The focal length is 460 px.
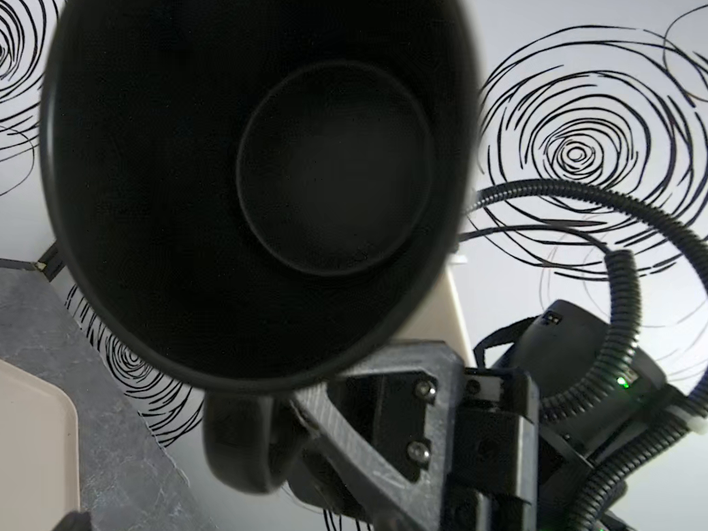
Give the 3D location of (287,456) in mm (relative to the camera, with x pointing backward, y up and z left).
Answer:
(-135, -53, 20)

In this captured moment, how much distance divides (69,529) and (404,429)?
0.125m

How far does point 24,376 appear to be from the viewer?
0.451 metres

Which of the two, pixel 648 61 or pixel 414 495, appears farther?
pixel 648 61

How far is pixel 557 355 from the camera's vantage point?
0.255 meters

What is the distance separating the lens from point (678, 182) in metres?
0.685

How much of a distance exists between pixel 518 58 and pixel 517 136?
0.333 feet

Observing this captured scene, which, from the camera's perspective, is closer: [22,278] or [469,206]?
[469,206]

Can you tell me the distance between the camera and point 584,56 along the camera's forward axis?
704mm

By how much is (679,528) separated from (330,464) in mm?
647

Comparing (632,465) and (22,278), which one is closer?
(632,465)

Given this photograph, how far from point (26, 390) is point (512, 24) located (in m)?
0.776

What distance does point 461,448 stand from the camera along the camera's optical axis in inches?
7.45

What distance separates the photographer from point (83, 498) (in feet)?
1.413

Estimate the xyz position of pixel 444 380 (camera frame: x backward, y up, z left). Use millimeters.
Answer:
(-193, -42, -32)

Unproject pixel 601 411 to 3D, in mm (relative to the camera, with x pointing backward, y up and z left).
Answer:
(-252, -64, -110)

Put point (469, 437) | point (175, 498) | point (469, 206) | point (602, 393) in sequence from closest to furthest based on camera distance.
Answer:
point (469, 206) → point (469, 437) → point (602, 393) → point (175, 498)

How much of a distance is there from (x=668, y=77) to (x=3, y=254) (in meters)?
0.937

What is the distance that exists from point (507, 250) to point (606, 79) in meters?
0.238

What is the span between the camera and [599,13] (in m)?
0.708

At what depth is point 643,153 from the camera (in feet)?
2.262

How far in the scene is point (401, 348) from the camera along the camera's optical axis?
0.184 metres

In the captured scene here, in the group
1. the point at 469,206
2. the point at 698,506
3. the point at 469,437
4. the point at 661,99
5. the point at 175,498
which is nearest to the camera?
the point at 469,206
